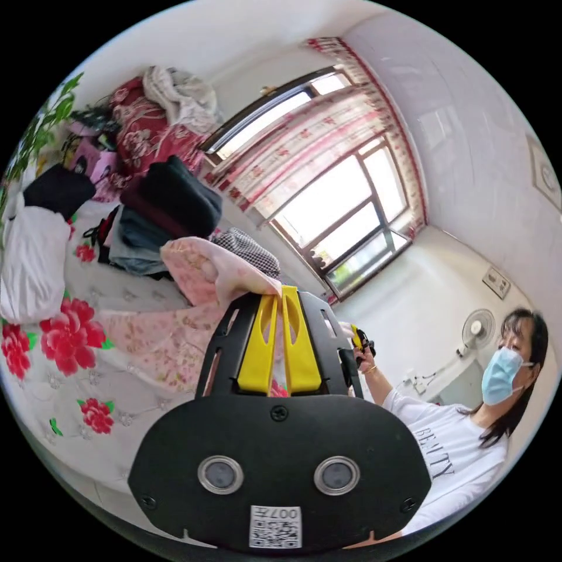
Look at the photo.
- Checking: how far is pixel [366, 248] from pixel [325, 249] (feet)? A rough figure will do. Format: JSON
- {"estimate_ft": 2}
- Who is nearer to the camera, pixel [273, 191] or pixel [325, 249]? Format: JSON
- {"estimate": "pixel [273, 191]"}
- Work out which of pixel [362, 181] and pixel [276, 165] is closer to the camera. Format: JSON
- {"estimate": "pixel [276, 165]"}
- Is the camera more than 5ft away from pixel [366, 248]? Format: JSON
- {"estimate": true}
